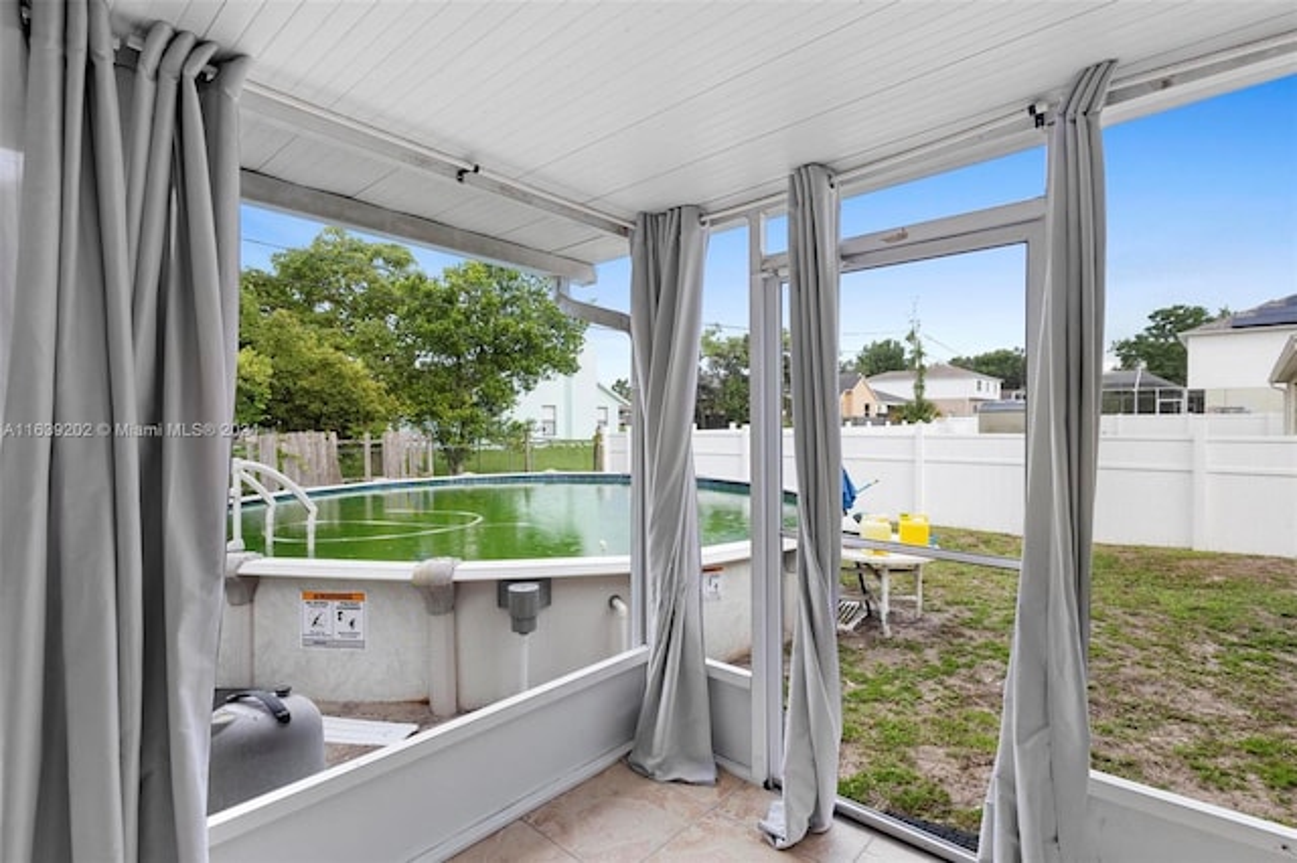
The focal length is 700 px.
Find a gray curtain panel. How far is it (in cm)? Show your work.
Position in the image: (815, 517)
Edge pixels: (791, 845), (815, 165)
Size in pixels = √((815 - 791)² + (845 - 165)²) = 680 px
Real size ≈ 227.6 cm
Distance from the camera = focal length · real size / size in pixels = 700 · 227.6 / 680 = 234.3 cm
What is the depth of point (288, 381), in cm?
294.2
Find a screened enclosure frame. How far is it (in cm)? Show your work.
Position in the image: (767, 422)
Edge pixels: (754, 774), (906, 227)
Size in pixels = √((906 - 754)² + (774 - 227)²) = 568 px
Real size ≈ 214.4 cm
Distance from the camera = focal length · real size / size in pixels = 700 · 214.4 / 568 = 264.2 cm
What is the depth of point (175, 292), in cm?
165.9
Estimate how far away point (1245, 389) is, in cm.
194.3
